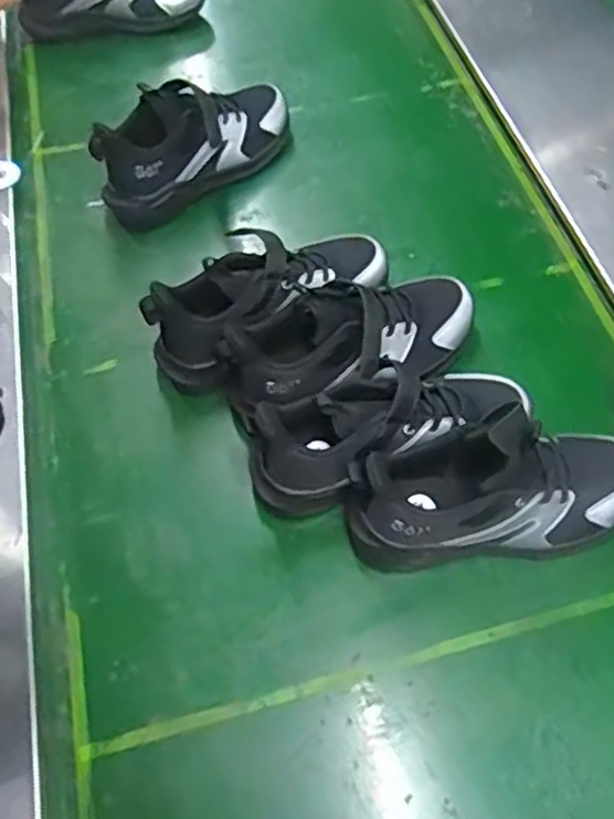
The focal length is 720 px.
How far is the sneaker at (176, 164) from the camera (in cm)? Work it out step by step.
Edges: (101, 195), (282, 94)
Actual span parallel to the image plane ≈ 22.6 cm
Apparent span = sqrt((282 - 101)^2 + (195 - 94)^2) = 207 px
Depth = focal length * actual span / apparent span = 720 * 22.6 / 207 = 78.6 cm
